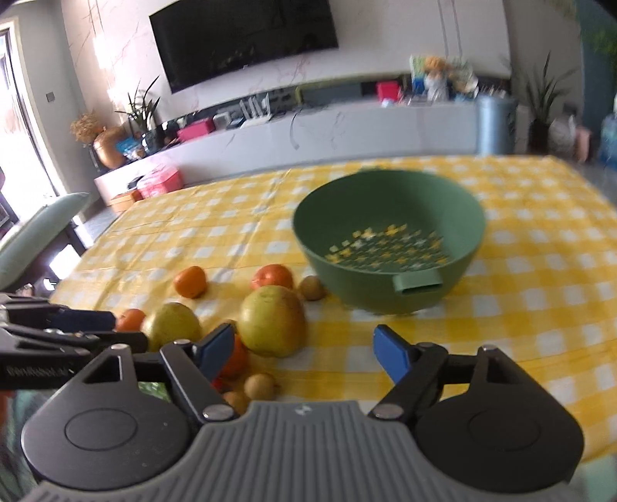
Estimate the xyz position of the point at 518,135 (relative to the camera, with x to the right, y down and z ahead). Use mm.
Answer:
(1351, -784, 1326)

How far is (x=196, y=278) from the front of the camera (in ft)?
1.118

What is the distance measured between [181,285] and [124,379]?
0.959ft

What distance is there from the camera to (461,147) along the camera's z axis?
59.56 inches

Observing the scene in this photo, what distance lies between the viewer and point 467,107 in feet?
4.421

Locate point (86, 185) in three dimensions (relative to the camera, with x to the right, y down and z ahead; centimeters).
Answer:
(-208.1, -71.3, 213.0)

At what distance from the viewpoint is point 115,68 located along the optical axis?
1620mm

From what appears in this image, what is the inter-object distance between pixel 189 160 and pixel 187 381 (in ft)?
6.884

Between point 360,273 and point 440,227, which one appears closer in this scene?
point 360,273

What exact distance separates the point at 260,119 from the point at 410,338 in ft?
6.050

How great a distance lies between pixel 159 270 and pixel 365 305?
0.331 meters

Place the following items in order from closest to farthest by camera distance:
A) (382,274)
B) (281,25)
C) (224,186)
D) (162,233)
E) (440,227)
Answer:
(382,274) < (440,227) < (162,233) < (224,186) < (281,25)

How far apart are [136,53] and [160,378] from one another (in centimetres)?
253.7

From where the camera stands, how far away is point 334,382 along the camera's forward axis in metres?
0.230

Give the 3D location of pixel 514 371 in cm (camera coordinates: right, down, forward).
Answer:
(6.4, 3.4, 6.6)

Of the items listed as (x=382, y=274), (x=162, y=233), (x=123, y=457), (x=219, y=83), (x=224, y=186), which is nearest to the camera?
(x=123, y=457)

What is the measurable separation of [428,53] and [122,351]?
2.062 m

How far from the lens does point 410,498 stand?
0.032m

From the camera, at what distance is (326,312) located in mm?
293

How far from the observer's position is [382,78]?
1.588 metres

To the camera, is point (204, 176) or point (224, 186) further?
point (204, 176)

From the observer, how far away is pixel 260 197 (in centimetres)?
54.3
